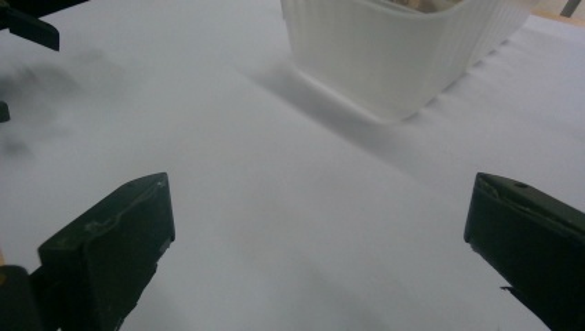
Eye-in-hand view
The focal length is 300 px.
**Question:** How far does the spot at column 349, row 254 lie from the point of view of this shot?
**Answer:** I'd estimate 180 mm.

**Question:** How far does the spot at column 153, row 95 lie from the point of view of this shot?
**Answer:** I'd estimate 292 mm.

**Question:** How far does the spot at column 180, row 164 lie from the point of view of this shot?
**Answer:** I'd estimate 236 mm.

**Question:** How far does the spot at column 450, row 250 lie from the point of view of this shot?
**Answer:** I'd estimate 176 mm.

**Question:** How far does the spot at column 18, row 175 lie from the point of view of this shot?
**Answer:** I'd estimate 242 mm.

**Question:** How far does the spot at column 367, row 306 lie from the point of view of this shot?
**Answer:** I'd estimate 162 mm.

